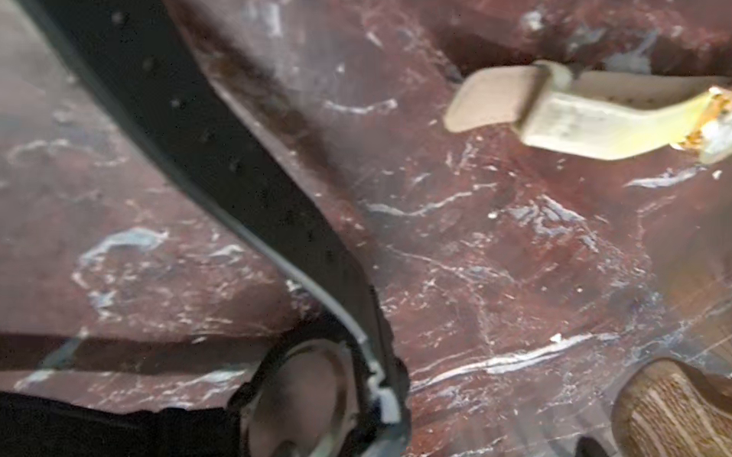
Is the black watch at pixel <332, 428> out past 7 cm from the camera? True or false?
true
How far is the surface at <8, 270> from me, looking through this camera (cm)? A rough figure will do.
11 cm
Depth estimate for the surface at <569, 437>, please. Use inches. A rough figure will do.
16 in
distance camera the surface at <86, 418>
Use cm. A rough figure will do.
14 cm
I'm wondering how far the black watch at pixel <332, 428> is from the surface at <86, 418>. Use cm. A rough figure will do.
6 cm
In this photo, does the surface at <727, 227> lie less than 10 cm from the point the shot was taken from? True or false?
false
